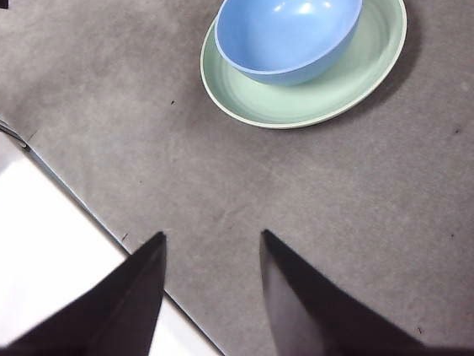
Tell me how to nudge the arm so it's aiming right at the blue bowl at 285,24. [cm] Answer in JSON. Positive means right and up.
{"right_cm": 7.8, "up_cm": 5.2}
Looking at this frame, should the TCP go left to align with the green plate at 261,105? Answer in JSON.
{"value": false}
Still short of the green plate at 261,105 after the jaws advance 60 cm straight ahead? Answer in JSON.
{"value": false}
